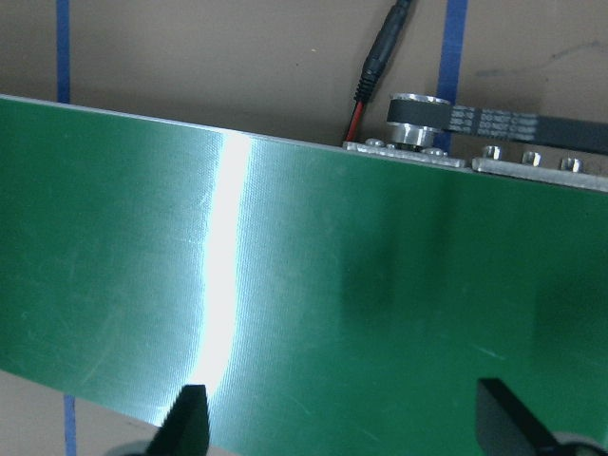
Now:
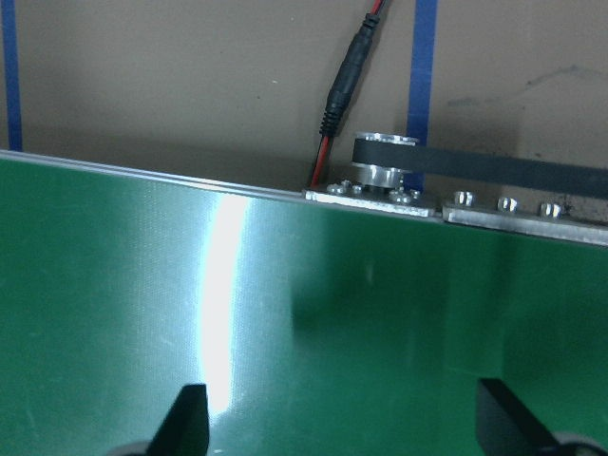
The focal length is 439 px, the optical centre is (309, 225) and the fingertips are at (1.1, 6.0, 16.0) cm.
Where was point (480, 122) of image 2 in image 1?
[505, 91]
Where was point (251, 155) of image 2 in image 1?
[287, 118]
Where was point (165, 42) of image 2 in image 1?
[210, 10]
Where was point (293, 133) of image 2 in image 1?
[328, 99]
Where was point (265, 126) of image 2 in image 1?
[302, 92]
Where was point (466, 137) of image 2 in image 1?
[492, 105]
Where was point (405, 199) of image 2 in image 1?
[437, 153]
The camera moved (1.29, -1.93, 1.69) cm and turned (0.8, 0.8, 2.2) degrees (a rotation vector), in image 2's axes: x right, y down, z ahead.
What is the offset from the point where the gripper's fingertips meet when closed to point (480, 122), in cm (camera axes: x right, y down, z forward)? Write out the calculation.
Match in image 1: (505, 91)
Lens distortion: small
Corrected for the turn = (505, 91) rotated by (-0.8, -0.8, -2.2) degrees = (492, 91)
Parallax in y = 91 - 122 = -31 px
Pixels from centre = 91 - 225 = -134 px
Depth = (focal length * move down - pixels from centre * move ahead) / parallax = (439 * (-1.93) - (-134) * 1.69) / (-31) = (-847.27 - (-226.46)) / (-31) = -620.81 / (-31) = 20.0 cm
Right of the camera = (x - centre x) * depth / focal length = (480 - 309) * 20.0 / 439 = 7.8 cm
Down from the camera = (y - centre y) * depth / focal length = (122 - 225) * 20.0 / 439 = -4.7 cm
From the fingertips = (right, down, depth) - fingertips = (7.8, -4.7, 20.0) - (1.1, 6.0, 16.0) = (6.7, -10.7, 4.0) cm
Between the fingers? no
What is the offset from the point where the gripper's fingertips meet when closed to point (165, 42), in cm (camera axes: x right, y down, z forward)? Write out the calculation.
Match in image 1: (210, 10)
Lens distortion: small
Corrected for the turn = (210, 10) rotated by (-0.8, -0.8, -2.2) degrees = (196, 21)
Parallax in x = 196 - 165 = 31 px
Pixels from centre = 196 - 309 = -113 px
Depth = (focal length * move right - pixels from centre * move ahead) / parallax = (439 * 1.29 - (-113) * 1.69) / 31 = (566.31 - (-190.97)) / 31 = 757.28 / 31 = 24.4 cm
Right of the camera = (x - centre x) * depth / focal length = (165 - 309) * 24.4 / 439 = -8.0 cm
Down from the camera = (y - centre y) * depth / focal length = (42 - 225) * 24.4 / 439 = -10.2 cm
From the fingertips = (right, down, depth) - fingertips = (-8.0, -10.2, 24.4) - (1.1, 6.0, 16.0) = (-9.1, -16.2, 8.4) cm
Between the fingers? no
